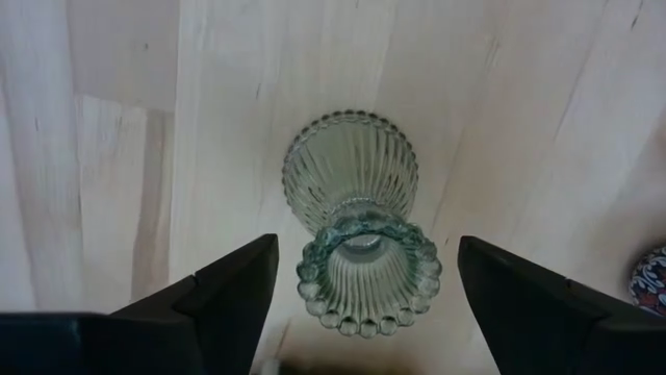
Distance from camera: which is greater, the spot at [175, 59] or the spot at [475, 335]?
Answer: That's the spot at [475, 335].
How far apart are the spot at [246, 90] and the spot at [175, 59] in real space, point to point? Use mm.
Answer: 34 mm or so.
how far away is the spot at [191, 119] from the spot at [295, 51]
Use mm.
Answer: 59 mm
